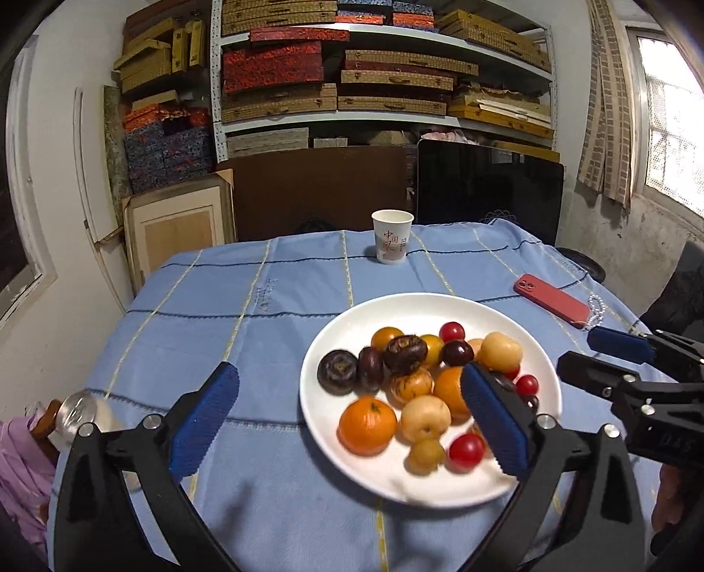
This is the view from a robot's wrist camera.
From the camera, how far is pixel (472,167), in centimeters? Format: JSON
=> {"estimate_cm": 113.8}
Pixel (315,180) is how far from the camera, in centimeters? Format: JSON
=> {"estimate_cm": 117.0}
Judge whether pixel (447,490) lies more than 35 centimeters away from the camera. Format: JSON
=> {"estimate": false}
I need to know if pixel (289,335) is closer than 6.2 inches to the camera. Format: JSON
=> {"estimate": false}
